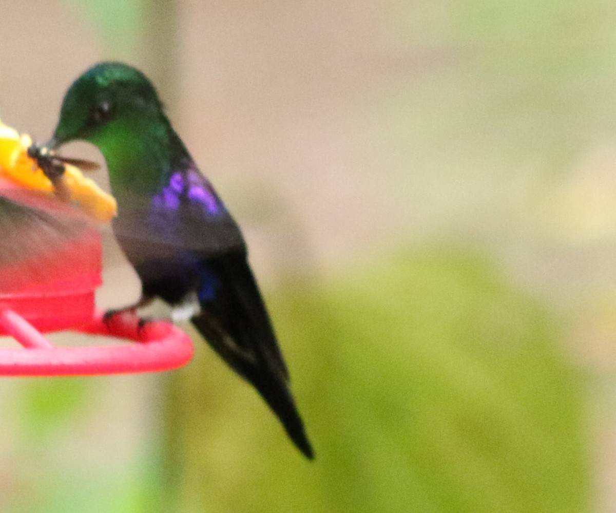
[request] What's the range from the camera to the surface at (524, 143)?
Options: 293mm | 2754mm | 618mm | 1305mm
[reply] 293mm
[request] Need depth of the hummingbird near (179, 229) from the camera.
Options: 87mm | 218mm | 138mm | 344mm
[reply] 218mm
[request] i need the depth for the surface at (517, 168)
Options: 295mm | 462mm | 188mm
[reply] 295mm
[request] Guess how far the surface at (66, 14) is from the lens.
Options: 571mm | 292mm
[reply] 292mm
